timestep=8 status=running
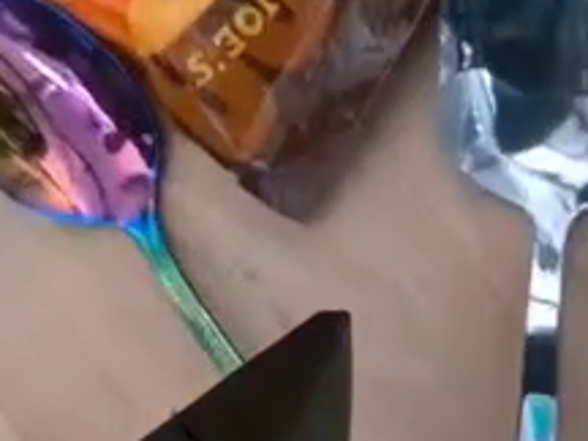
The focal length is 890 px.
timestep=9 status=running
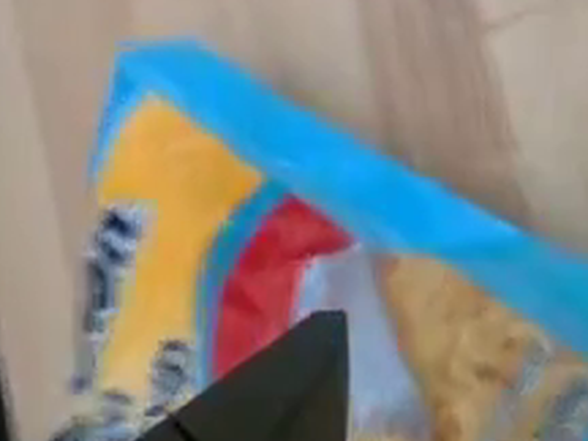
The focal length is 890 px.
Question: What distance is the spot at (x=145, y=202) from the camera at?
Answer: About 167 millimeters.

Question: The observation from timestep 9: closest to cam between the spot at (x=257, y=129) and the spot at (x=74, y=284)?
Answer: The spot at (x=257, y=129).

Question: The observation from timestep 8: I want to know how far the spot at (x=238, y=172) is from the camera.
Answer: About 153 millimeters.

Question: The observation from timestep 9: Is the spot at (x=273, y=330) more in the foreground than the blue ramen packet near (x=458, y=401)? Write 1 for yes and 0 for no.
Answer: 0

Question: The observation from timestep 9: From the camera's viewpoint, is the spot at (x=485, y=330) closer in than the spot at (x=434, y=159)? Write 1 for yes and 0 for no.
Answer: 1

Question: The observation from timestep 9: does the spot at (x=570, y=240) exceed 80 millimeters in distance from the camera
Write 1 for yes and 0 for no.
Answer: 1

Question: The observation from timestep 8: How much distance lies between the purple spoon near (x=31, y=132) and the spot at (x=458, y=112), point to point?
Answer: About 76 millimeters.

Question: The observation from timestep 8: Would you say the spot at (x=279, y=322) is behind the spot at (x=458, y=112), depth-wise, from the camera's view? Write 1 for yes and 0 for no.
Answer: 1

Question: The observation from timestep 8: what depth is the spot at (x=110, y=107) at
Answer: About 158 millimeters.

